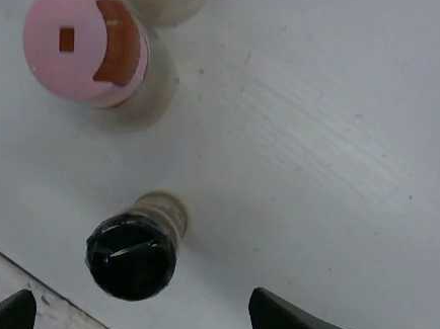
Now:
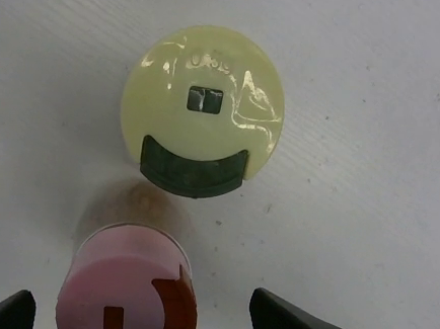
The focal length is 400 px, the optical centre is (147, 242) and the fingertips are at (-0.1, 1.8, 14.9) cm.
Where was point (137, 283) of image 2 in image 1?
[85, 5]
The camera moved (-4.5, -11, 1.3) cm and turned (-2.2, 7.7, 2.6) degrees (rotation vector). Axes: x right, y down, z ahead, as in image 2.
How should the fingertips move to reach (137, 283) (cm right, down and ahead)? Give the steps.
In image 1: (85, 5)
Lens distortion: small
With the camera's turn undone = (85, 5) rotated by (2.2, -7.7, -2.6) degrees = (14, -20)
Parallax in y = -20 - 283 = -303 px
Pixels from centre = -20 - 242 = -262 px
Depth = (focal length * move down - pixels from centre * move ahead) / parallax = (400 * (-11) - (-262) * 1.3) / (-303) = (-4400 - (-340.6)) / (-303) = -4059.4 / (-303) = 13.4 cm
Right of the camera = (x - centre x) * depth / focal length = (137 - 147) * 13.4 / 400 = -0.3 cm
Down from the camera = (y - centre y) * depth / focal length = (283 - 242) * 13.4 / 400 = 1.4 cm
From the fingertips = (right, down, depth) - fingertips = (-0.3, 1.4, 13.4) - (-0.1, 1.8, 14.9) = (-0.2, -0.4, -1.5) cm
Between the fingers? maybe
